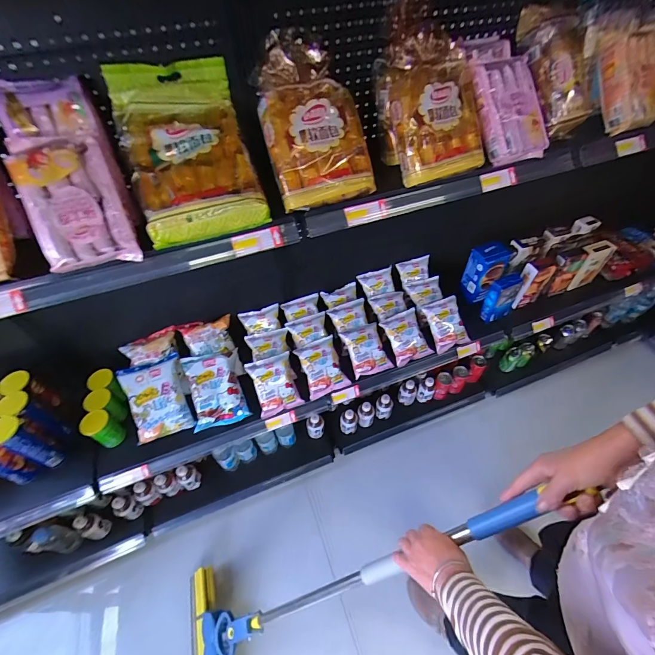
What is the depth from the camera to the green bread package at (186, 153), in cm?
62.0
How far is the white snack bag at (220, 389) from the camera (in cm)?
101.8
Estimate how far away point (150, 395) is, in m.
0.968
